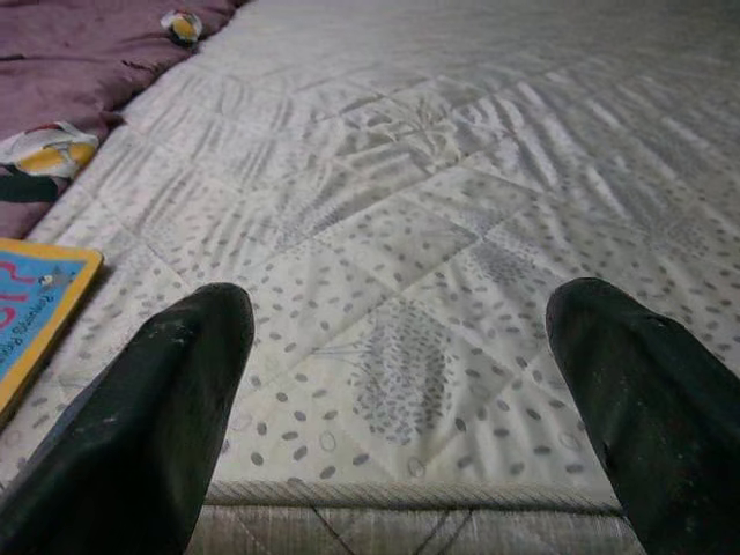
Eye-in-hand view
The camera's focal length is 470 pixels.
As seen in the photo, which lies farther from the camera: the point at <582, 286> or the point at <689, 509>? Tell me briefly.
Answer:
The point at <582, 286> is the more distant one.
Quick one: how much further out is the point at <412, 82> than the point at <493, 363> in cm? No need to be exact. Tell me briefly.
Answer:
37 centimeters, approximately.
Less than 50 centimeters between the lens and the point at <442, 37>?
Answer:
No.
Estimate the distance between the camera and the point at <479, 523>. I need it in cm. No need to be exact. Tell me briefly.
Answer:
I'd say 22 centimeters.
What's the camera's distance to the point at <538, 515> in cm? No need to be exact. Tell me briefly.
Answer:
22 centimeters or so.
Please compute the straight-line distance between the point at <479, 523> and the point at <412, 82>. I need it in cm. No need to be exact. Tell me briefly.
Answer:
Estimated: 58 centimeters.
